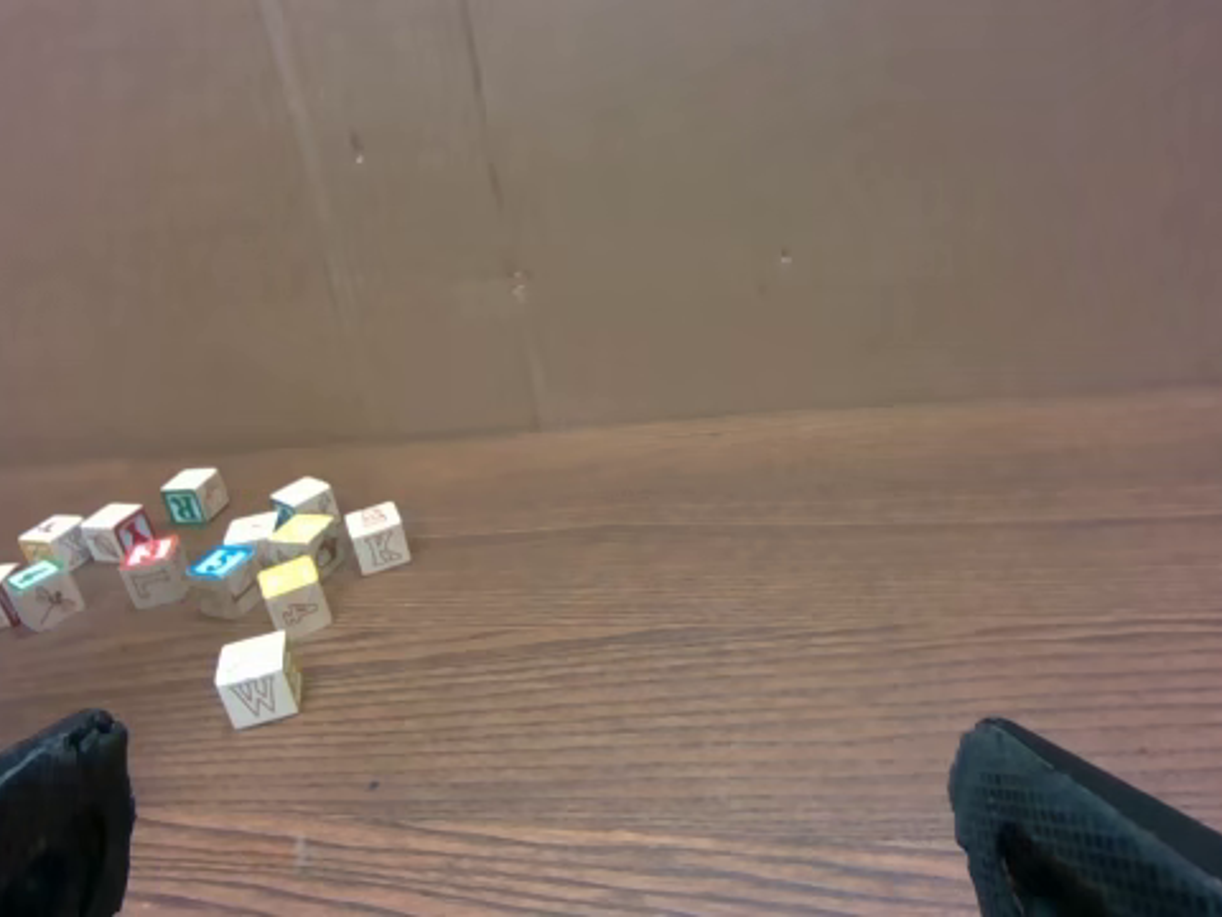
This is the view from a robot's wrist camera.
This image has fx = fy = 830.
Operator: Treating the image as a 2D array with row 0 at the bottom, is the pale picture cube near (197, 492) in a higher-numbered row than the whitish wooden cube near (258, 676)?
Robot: yes
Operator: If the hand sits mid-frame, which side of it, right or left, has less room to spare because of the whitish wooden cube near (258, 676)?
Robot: left
